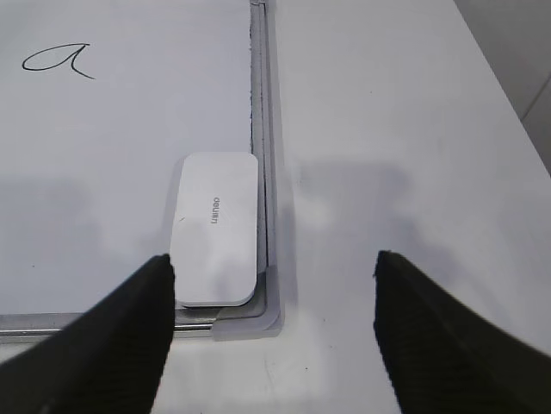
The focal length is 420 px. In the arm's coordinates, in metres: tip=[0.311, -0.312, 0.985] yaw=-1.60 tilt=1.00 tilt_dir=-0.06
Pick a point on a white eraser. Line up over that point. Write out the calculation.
White eraser: at (217, 228)
Spot straight below the gripper: (253, 384)
Gap right in the picture ≈ -0.028 m
Gap up in the picture ≈ 0.097 m
Picture right, in the arm's axes = (cos(yaw), sin(yaw)) = (cos(-1.60), sin(-1.60)) = (-0.029, -1.000)
Picture up, in the arm's axes = (-sin(yaw), cos(yaw)) = (1.000, -0.029)
Move = gap right × picture right + gap up × picture up = -0.028 × (-0.029, -1.000) + 0.097 × (1.000, -0.029) = (0.098, 0.025) m
New position = tip + move = (0.311, -0.312) + (0.098, 0.025) = (0.409, -0.287) m
Distance to move = √(0.098² + 0.025²) = 0.101 m
Lined up before moving (within 0.02 m)? 0.101 ≥ 0.02, so no
